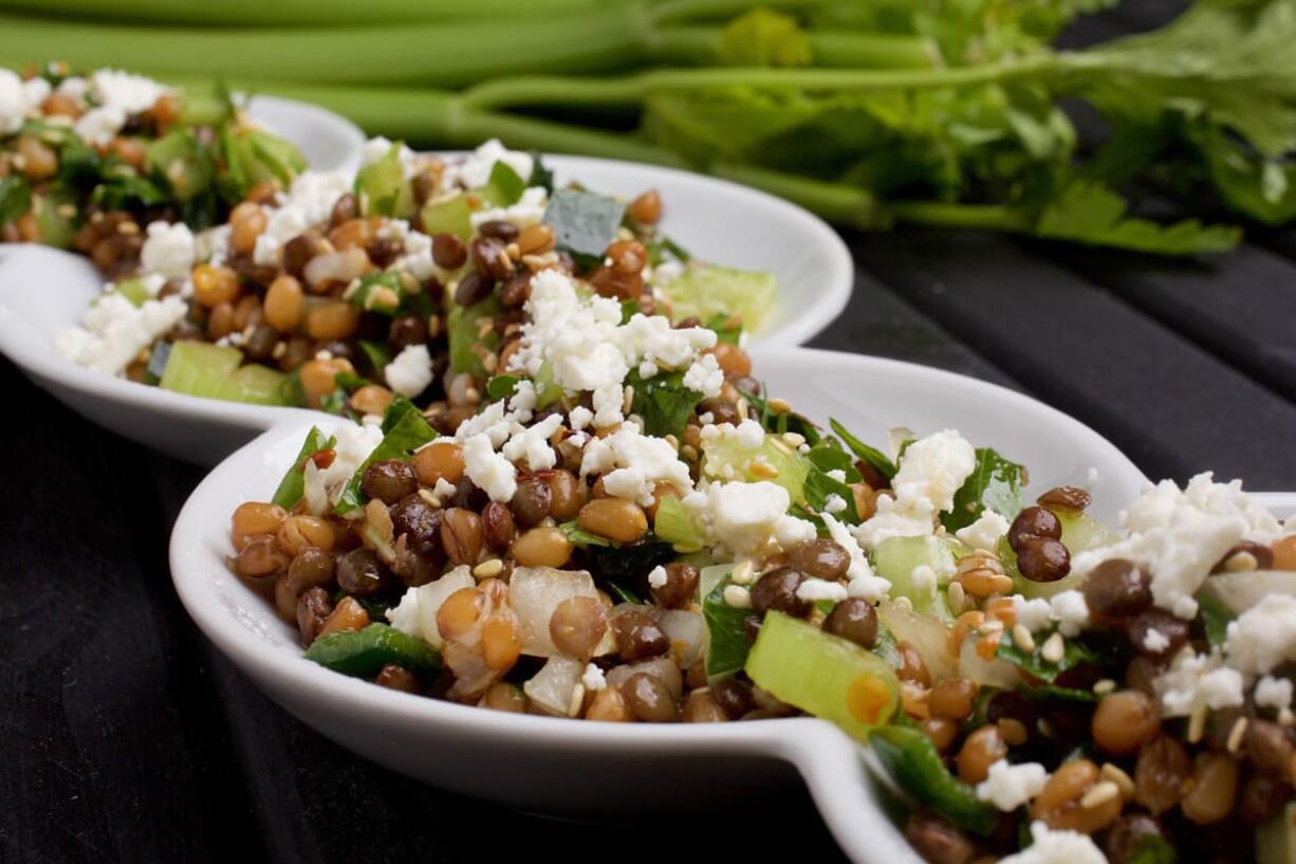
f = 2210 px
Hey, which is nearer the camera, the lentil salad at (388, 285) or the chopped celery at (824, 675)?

The chopped celery

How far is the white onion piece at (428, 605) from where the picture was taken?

22.5 cm

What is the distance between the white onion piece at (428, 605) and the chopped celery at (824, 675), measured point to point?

4.3 cm

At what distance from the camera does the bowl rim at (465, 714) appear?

20.4 cm

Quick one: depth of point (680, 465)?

23.2 cm

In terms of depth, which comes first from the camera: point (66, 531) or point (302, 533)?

Point (302, 533)

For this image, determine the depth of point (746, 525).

22.4 cm

